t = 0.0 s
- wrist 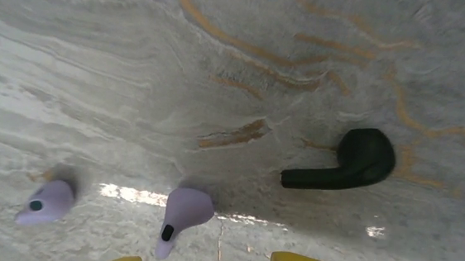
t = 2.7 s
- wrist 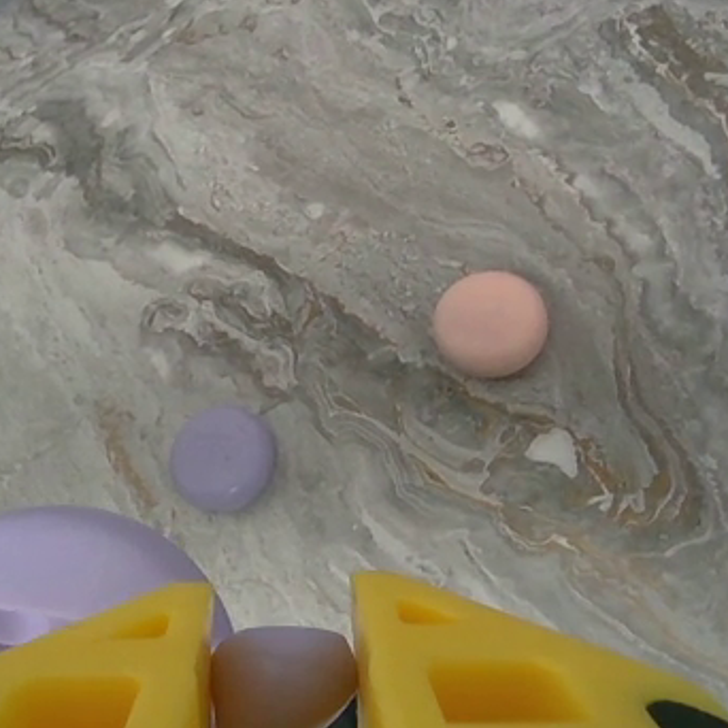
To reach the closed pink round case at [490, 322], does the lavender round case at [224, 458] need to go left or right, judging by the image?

Right.

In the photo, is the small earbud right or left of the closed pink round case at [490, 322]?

Left.

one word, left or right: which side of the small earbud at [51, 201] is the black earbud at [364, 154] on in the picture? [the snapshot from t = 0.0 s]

Right.

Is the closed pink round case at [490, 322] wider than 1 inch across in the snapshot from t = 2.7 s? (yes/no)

Yes.

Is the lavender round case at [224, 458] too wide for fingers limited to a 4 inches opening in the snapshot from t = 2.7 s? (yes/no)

No.

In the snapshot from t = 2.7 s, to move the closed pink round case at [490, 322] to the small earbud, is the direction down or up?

Down.

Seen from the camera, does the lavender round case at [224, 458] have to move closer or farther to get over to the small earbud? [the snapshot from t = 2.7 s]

Closer.

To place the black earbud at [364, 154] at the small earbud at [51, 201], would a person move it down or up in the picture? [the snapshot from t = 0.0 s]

Down.

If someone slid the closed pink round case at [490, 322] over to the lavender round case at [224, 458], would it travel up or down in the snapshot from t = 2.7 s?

Down.

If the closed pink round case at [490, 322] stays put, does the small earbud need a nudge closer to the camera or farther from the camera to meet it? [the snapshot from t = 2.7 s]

Farther.

